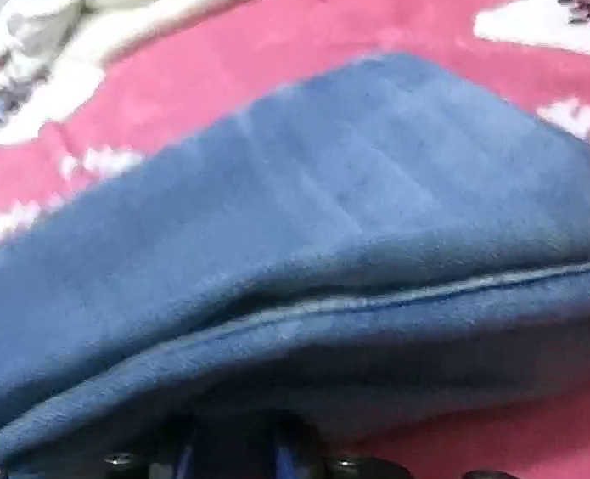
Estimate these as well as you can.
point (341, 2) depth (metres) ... 0.397
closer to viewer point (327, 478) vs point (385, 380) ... point (327, 478)
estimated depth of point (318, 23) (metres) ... 0.380
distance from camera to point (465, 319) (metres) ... 0.125
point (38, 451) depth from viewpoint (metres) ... 0.111
